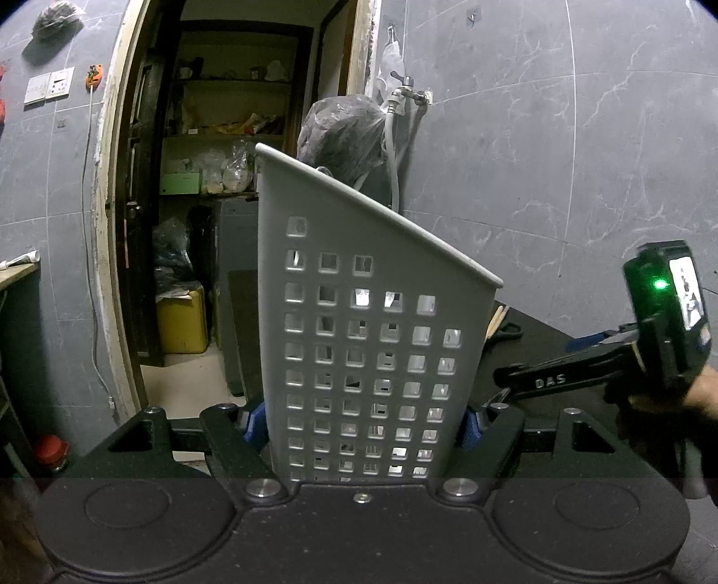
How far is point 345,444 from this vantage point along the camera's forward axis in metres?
0.112

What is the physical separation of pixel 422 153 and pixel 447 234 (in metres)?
0.253

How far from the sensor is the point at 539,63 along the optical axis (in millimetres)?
440

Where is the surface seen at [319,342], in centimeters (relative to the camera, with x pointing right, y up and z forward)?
(-1.3, -1.0, 9.8)

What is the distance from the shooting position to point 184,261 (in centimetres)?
163.7

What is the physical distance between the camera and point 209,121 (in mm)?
1712

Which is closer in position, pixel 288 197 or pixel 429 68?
pixel 288 197

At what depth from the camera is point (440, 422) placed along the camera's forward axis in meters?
0.105

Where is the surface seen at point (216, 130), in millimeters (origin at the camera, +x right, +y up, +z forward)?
(-903, 1107, 1732)

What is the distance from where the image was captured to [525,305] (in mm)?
572

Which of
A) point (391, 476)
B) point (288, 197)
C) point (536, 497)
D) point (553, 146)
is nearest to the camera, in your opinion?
point (536, 497)

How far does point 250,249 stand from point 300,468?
122.2cm

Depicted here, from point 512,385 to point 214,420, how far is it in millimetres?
234

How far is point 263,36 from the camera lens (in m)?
1.588

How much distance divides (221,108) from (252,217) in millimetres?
1153

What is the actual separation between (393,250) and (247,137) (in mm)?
2161

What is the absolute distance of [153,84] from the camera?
1115 millimetres

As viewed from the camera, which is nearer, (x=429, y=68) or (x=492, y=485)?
(x=492, y=485)

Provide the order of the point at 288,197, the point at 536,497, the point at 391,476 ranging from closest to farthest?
the point at 536,497 < the point at 288,197 < the point at 391,476

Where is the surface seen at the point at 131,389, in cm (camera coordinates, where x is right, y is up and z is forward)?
(-73.2, -25.3, 86.0)

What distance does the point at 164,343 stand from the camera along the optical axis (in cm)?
161.9

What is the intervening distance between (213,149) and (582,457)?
7.399ft

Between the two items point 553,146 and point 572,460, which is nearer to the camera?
point 572,460
